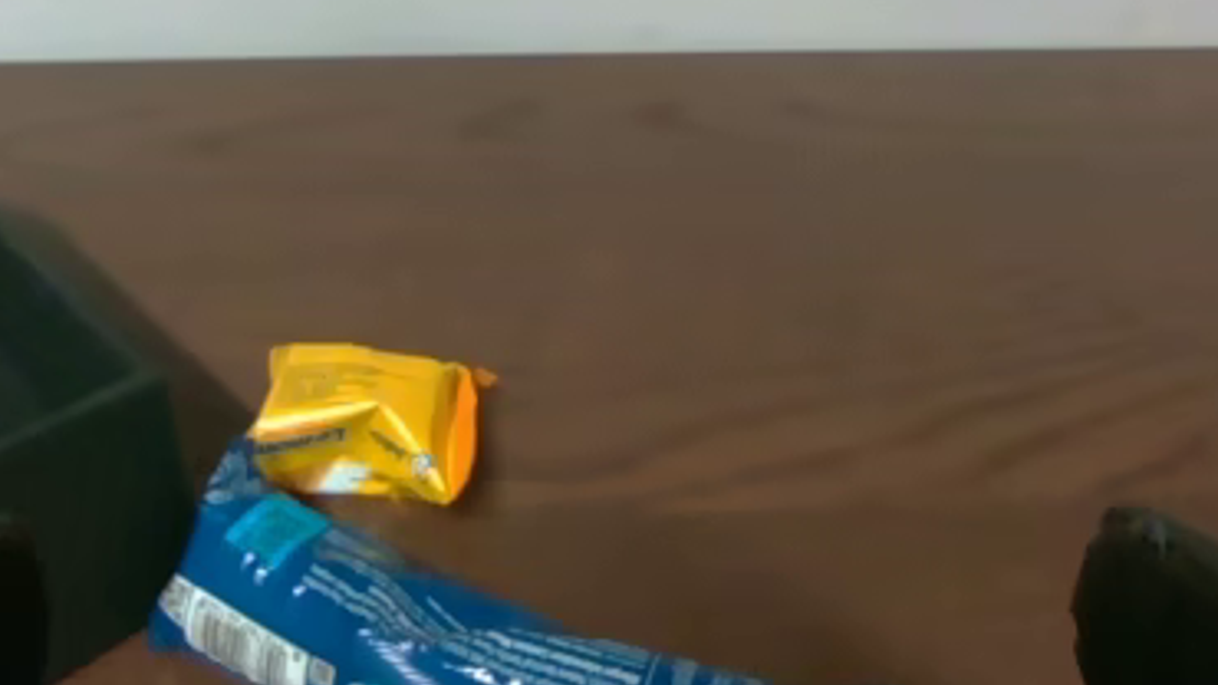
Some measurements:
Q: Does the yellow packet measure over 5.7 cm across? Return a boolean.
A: False
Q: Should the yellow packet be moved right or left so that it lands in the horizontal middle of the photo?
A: right
